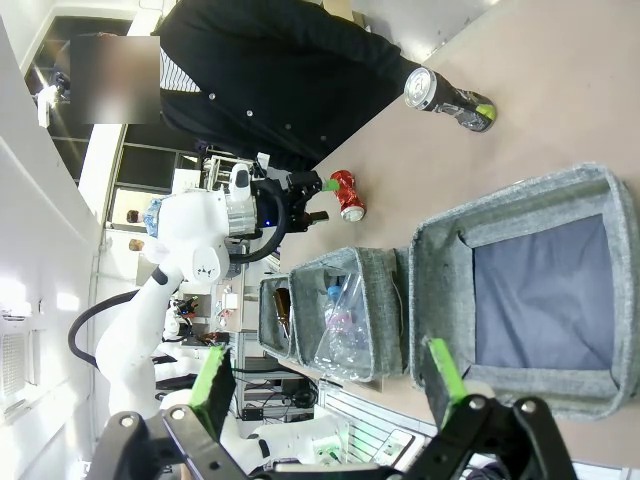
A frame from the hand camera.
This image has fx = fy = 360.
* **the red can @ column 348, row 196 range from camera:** 77 centimeters
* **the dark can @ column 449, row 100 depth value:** 41 centimeters
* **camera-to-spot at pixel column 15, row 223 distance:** 218 centimeters
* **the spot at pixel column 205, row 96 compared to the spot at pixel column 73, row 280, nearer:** the spot at pixel column 205, row 96
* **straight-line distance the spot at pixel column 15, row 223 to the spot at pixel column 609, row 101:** 338 centimeters
